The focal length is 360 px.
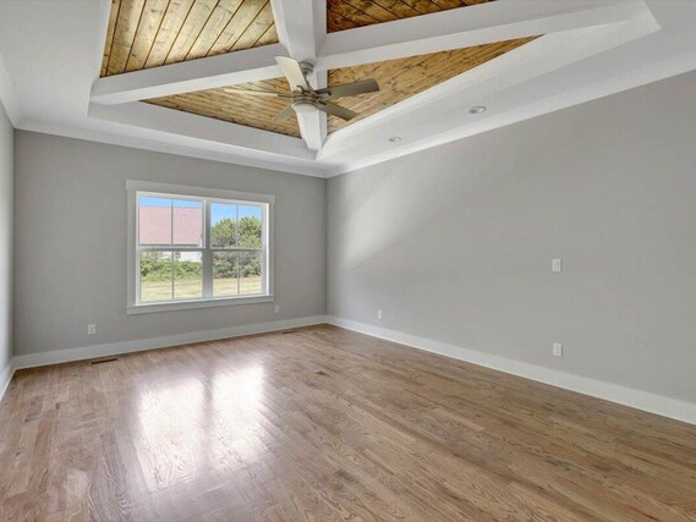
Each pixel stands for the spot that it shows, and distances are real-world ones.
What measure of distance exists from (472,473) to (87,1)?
11.4 feet

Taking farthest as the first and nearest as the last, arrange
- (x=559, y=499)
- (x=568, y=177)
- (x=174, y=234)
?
(x=174, y=234) > (x=568, y=177) > (x=559, y=499)

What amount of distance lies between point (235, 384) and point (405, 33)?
3.32 m

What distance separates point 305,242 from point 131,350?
292 cm

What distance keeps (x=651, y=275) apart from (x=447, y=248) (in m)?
2.05

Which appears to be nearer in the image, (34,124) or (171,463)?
(171,463)

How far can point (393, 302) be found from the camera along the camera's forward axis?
516 cm

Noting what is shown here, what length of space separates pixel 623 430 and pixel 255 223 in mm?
5061

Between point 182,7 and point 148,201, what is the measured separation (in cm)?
293

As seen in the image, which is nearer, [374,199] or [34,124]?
[34,124]

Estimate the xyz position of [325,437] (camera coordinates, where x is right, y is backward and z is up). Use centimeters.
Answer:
(-15, -245, -121)

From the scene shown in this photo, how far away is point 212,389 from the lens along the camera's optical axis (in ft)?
11.0

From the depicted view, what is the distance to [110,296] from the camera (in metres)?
4.49

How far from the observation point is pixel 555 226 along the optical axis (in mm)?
3346

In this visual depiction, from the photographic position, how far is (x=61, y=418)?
2779 millimetres

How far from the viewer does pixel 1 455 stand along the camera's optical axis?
7.52 feet

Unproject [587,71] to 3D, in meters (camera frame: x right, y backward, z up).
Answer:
(1.93, -2.77, 1.52)

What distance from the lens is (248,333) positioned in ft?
18.2

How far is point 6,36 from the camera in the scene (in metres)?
2.43

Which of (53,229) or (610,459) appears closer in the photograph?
(610,459)

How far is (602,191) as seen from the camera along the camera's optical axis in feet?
9.94

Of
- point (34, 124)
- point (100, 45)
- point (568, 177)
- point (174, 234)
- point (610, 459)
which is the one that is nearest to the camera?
point (610, 459)

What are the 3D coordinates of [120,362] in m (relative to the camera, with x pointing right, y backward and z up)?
(-2.59, -4.18, -1.16)
